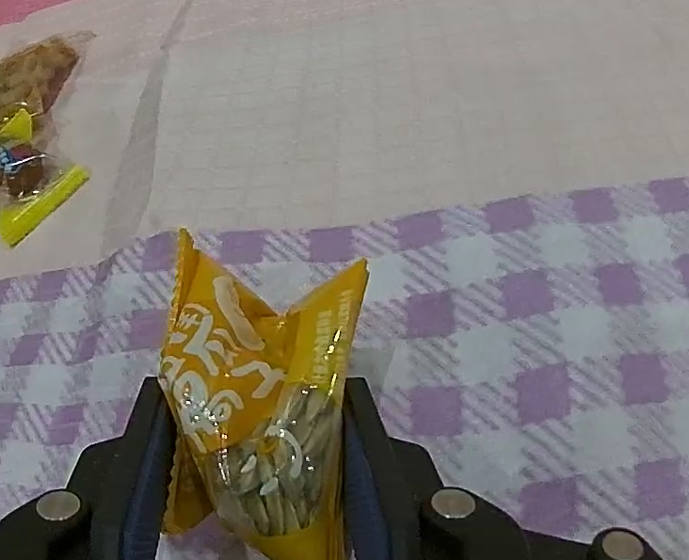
Q1. Estimate the camera's range to the yellow seed packet at (260, 416). Give it in mm.
A1. Measured from the camera, the yellow seed packet at (260, 416) is 99 millimetres away.

Q2. What distance separates the checked cloth at (680, 362) from the camera? Give it in mm.
A2. Along the camera's viewing axis, the checked cloth at (680, 362) is 124 millimetres out.

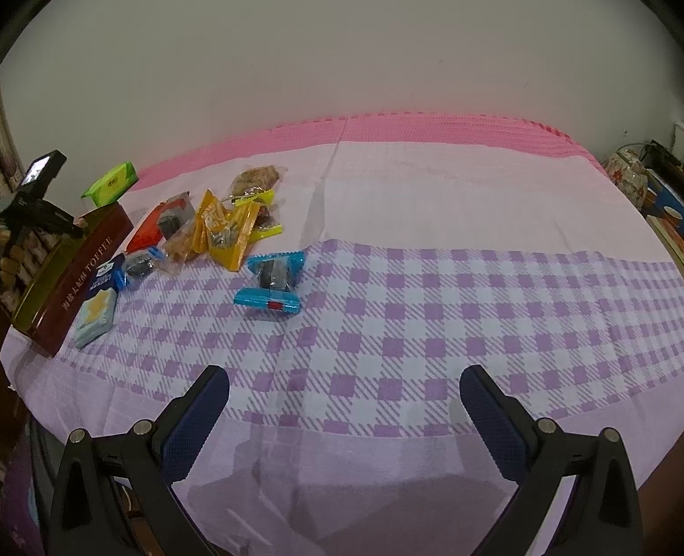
Q3. Estimate the camera's range to the point at (351, 251). Give it in mm.
A3. Measured from the camera, the point at (351, 251) is 209 millimetres away.

Q4. What distance separates the point at (113, 272) from the camera? Give it in mm.
A4. Along the camera's viewing axis, the point at (113, 272) is 230 millimetres out.

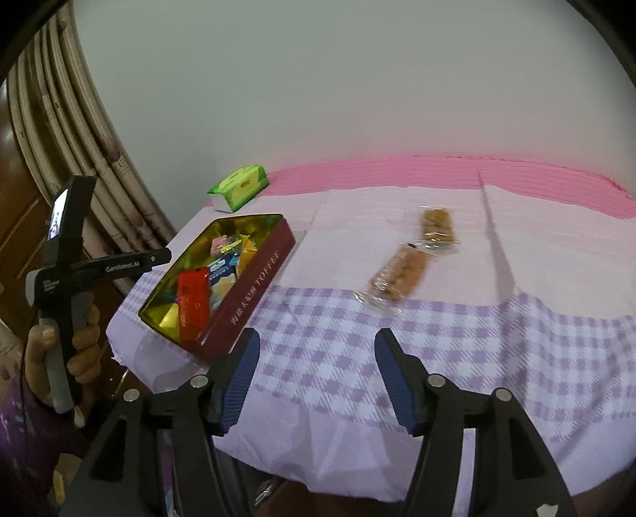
Q5. Estimate the camera's range to the point at (329, 162). Give it in mm.
A5. Measured from the camera, the point at (329, 162) is 584 millimetres away.

Q6. What distance separates the tabletop at (331, 358) from the camera? Give it in mm.
A6. Along the camera's viewing axis, the tabletop at (331, 358) is 229 millimetres out.

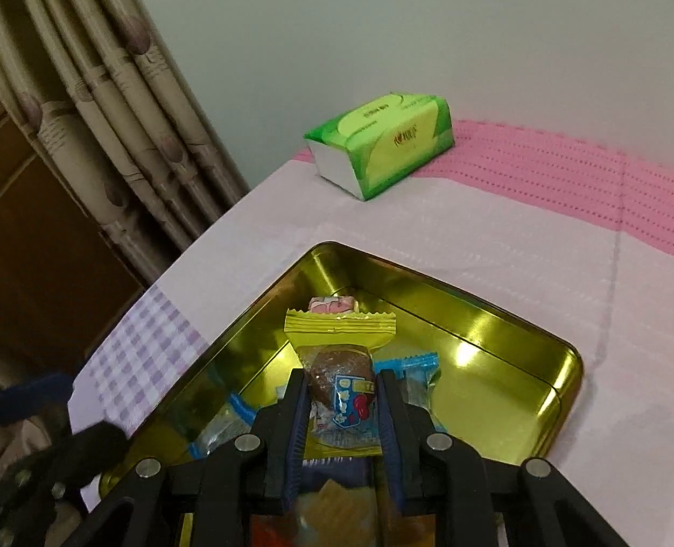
Q7. Estimate the camera's range to the yellow-wrapped brown cake at (339, 360). Give it in mm.
A7. Measured from the camera, the yellow-wrapped brown cake at (339, 360) is 110 millimetres away.

Q8. What distance separates the point at (385, 512) from the camera? Give it in mm.
A8. Along the camera's viewing axis, the point at (385, 512) is 124 millimetres out.

